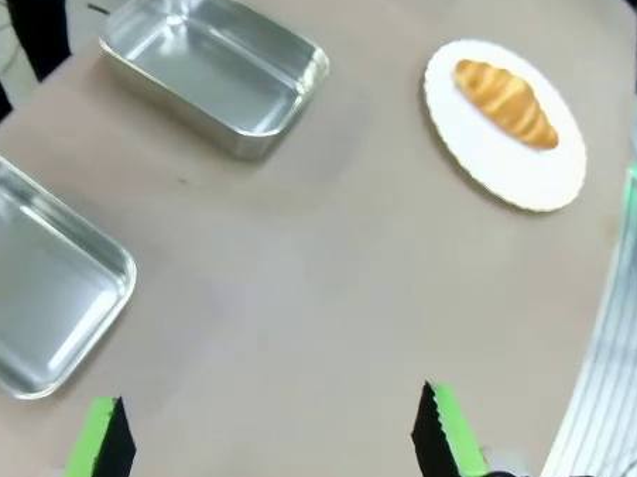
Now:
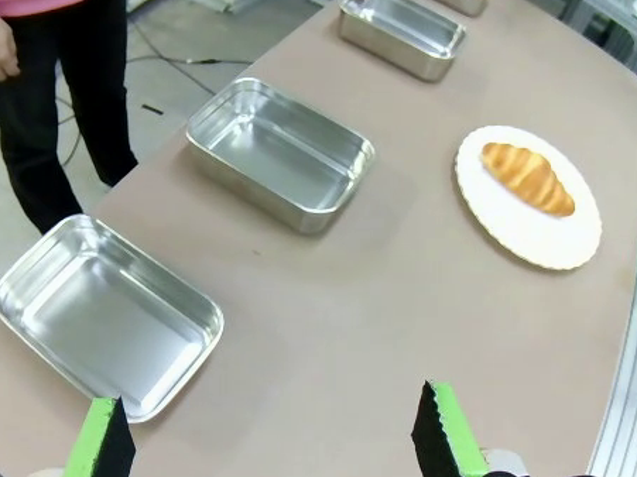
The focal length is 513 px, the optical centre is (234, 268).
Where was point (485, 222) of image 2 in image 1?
[455, 150]
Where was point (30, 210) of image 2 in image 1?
out of view
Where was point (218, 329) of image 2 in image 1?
[131, 279]
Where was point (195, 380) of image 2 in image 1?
[109, 336]
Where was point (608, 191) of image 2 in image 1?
[593, 124]
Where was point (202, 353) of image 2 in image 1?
[116, 306]
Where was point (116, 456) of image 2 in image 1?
on the gripper
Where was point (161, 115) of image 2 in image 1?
[107, 14]
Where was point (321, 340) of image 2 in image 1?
[257, 287]
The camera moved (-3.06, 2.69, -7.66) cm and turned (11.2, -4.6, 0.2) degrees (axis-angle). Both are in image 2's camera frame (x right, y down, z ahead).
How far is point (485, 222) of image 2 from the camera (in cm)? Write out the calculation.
Match in image 1: (455, 150)
Lens distortion: too large to triangulate
Depth by eye: about 54.0 cm
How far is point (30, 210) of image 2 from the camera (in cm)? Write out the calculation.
Match in image 1: out of view, so can't triangulate
Depth by eye: about 130.1 cm
